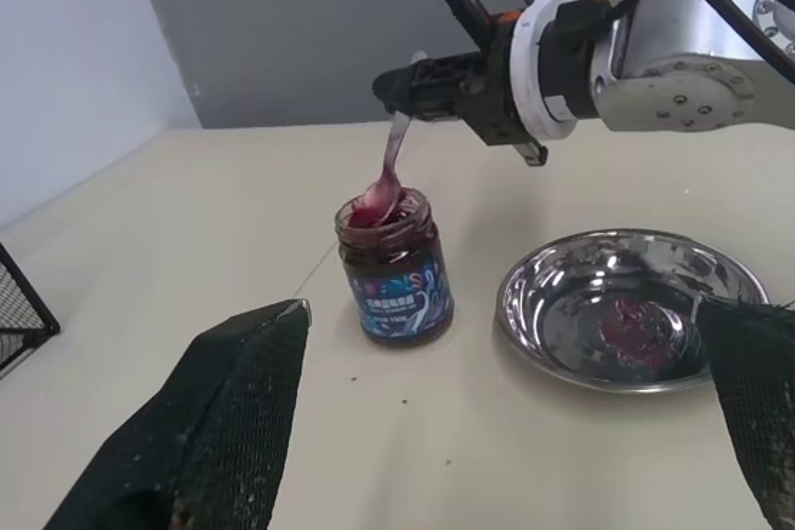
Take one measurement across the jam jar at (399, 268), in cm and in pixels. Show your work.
Actual size ≈ 5.4 cm
Opposite edges: (347, 279), (443, 259)
Size in pixels = sqrt((443 - 347)^2 + (279 - 259)^2) = 98 px
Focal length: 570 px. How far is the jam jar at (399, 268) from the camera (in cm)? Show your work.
Distance from the camera = focal length * actual size / size in pixels = 570 * 5.4 / 98 = 31.4 cm
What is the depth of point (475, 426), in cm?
28.2
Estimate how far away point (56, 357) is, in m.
0.386
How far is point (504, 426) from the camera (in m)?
0.280
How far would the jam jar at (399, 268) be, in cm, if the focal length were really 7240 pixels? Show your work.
Distance from the camera = focal length * actual size / size in pixels = 7240 * 5.4 / 98 = 398.9 cm
